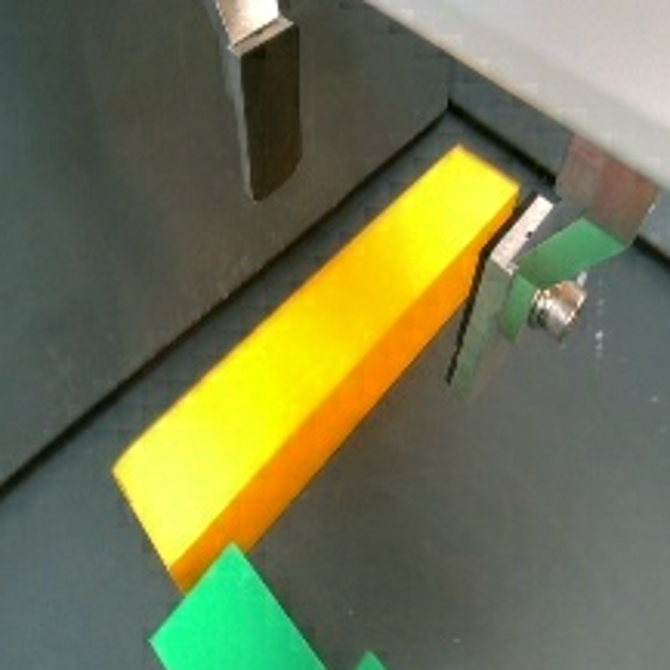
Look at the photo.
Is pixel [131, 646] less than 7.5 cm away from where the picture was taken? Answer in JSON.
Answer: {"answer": false}
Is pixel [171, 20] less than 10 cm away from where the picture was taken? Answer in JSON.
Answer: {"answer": false}
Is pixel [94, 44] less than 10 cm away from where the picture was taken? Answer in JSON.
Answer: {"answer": false}
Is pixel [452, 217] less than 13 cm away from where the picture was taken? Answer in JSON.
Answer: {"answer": false}
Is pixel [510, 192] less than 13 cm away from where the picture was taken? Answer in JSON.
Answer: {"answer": false}
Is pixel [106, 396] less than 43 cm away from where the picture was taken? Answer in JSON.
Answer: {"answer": true}
